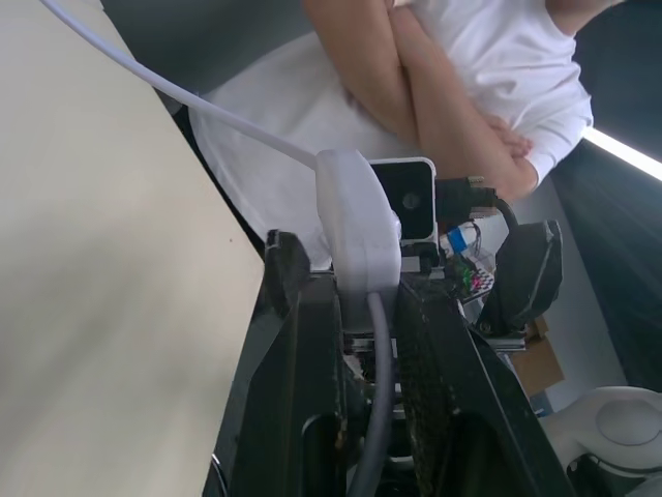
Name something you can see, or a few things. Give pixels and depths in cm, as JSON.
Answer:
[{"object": "person", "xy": [456, 74], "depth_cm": 57.6}, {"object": "switch", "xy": [358, 223], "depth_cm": 8.9}]

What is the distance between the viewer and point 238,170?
622 millimetres

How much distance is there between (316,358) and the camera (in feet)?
0.21

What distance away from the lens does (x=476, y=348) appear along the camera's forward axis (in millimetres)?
65

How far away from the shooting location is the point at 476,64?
2.039 feet

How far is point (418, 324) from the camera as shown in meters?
0.07

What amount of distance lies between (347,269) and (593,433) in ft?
0.96

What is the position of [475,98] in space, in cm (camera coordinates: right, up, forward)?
(22.7, 23.9, 63.9)

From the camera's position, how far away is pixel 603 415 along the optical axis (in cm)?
28.5

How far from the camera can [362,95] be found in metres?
0.58

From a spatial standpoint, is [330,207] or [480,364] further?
[330,207]

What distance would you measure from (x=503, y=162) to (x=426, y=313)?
597 mm

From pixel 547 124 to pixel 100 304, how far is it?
0.69m

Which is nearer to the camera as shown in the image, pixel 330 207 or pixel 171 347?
pixel 330 207

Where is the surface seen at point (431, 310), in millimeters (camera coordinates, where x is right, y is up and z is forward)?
(18, -11, 72)

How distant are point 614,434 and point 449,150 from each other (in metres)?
0.41

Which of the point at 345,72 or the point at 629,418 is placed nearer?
the point at 629,418

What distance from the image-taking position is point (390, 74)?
0.55 meters
